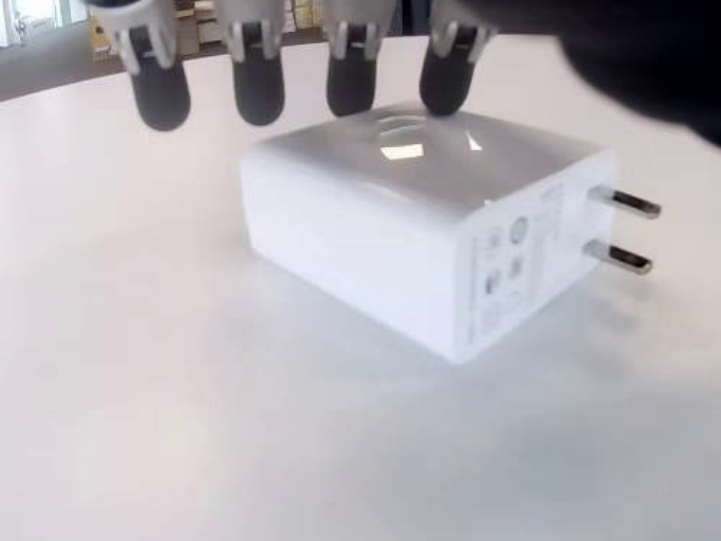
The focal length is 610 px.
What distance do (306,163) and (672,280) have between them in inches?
3.18

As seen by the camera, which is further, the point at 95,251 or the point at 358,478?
the point at 95,251

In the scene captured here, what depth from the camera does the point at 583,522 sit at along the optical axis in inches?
2.66

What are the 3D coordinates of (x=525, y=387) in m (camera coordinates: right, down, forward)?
(0.026, 0.018, 0.092)

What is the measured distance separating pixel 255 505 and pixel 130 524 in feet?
0.058

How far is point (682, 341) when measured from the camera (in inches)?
3.87

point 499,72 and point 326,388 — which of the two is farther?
point 499,72

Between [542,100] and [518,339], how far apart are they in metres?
0.193

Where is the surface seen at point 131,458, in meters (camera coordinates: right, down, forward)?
(-0.034, 0.028, 0.082)

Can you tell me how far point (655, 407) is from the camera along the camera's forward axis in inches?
3.33

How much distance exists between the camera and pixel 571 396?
89 millimetres

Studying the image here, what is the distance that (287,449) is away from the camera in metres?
0.084

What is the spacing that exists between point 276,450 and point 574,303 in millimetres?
64

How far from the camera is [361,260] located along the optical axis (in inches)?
4.16

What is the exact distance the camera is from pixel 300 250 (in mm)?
119

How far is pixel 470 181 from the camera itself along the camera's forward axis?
94mm

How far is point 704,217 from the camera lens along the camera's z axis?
146 millimetres

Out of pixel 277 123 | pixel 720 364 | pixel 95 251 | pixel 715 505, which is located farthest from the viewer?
pixel 277 123

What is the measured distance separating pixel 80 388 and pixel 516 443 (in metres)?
0.074

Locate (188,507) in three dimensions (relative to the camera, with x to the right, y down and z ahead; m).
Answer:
(-0.023, 0.032, 0.074)

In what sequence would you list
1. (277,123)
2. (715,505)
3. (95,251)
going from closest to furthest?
(715,505) < (95,251) < (277,123)

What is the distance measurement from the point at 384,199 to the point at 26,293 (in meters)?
0.092

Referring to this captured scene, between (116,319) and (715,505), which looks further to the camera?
(116,319)
